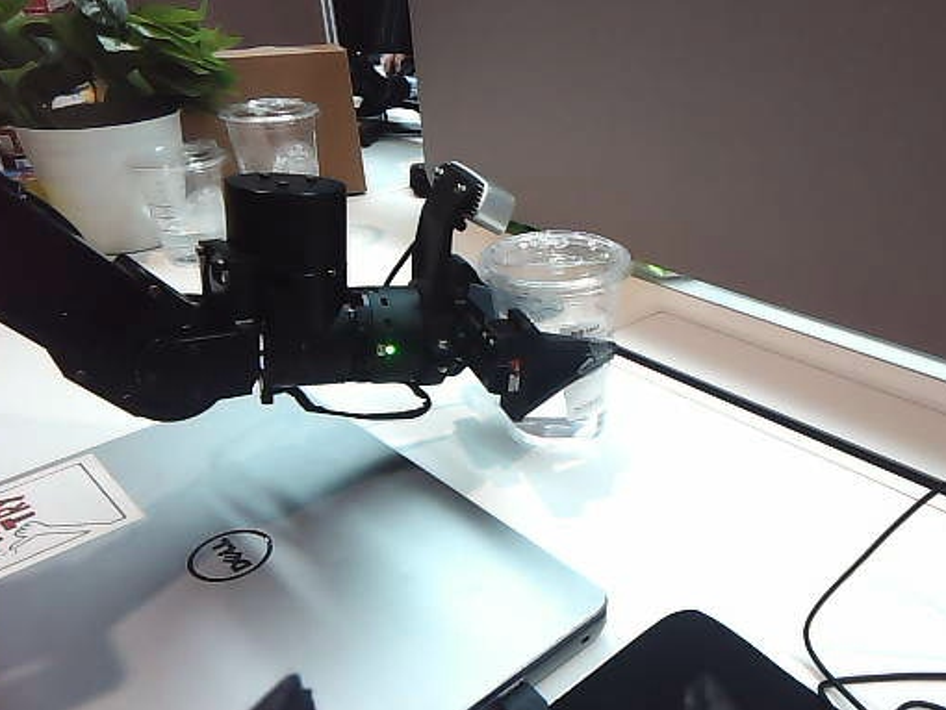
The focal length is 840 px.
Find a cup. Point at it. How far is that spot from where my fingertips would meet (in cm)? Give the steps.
Where the fingertips would meet: at (503, 709), depth ≈ 9.6 cm
Cup: at (271, 128), depth ≈ 84.2 cm
Forward = object depth - fingertip depth = 84.2 - 9.6 = 74.6 cm
Right of the fingertips ≈ -29.9 cm
Down from the fingertips ≈ -28.8 cm
Distance = √(forward² + right² + down²) = √(74.6² + (-29.9)² + (-28.8)²) = 85.4 cm
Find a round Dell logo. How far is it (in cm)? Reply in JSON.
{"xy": [230, 555], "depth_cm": 42.8}
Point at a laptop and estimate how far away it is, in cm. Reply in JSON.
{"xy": [277, 545], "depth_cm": 43.4}
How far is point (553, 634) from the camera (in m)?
0.38
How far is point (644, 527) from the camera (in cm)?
47.4
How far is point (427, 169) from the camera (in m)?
1.02
